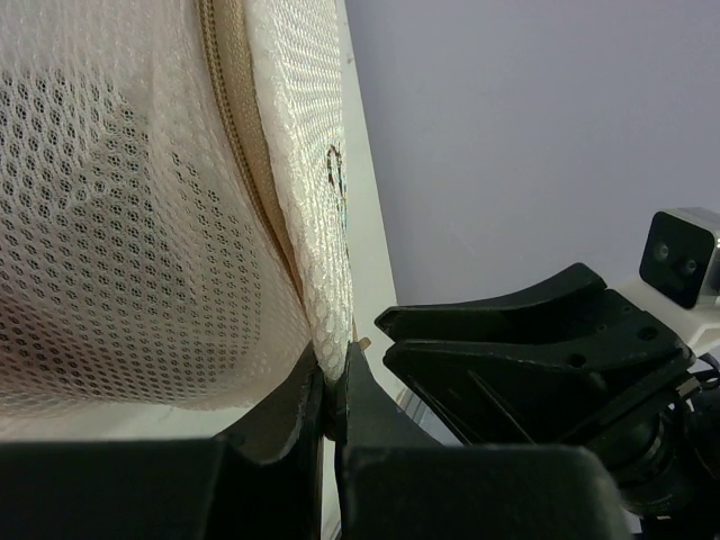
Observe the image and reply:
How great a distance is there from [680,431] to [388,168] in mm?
464

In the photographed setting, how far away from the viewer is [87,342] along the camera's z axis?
16.2 centimetres

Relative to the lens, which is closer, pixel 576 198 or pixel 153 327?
pixel 153 327

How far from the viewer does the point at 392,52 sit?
0.561m

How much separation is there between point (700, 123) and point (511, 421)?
0.476 metres

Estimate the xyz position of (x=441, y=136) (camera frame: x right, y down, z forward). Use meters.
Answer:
(0.097, -0.179, 0.574)

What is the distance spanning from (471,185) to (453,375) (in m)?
0.432

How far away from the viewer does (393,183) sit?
615 millimetres

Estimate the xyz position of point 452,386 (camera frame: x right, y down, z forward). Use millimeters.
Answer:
(38, 51, 196)

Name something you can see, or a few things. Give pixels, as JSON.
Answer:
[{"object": "tan zipper", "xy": [242, 158]}]

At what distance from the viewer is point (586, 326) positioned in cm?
22.7

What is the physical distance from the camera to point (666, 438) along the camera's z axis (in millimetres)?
225

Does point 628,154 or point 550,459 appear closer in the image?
point 550,459

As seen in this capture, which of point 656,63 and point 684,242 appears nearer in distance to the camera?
point 684,242

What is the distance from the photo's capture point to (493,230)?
59.1 cm

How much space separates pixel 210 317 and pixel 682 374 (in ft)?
0.653

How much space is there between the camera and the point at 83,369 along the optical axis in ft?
0.549

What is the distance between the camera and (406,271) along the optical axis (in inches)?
25.60
